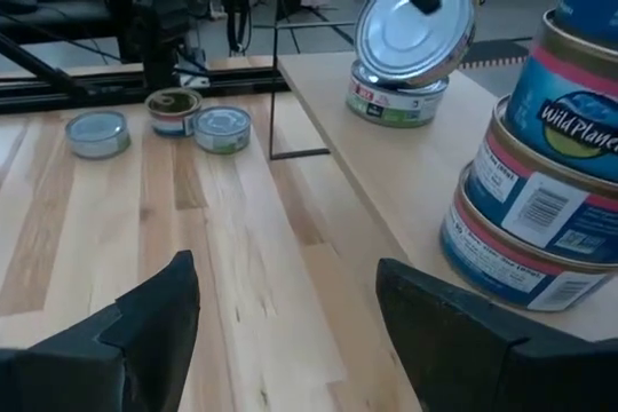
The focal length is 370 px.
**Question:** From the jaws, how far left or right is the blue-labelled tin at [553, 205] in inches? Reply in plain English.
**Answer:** Maybe 4.4 inches to the right.

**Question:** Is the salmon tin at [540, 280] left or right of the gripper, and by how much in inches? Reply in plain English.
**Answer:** Approximately 4.9 inches to the right.

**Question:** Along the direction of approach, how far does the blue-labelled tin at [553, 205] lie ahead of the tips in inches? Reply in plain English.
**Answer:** 1.8 inches forward.

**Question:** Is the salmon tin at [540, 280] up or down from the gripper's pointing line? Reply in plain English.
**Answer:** The gripper should go down.

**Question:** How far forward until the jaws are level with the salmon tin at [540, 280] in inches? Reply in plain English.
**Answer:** 2.2 inches ahead.

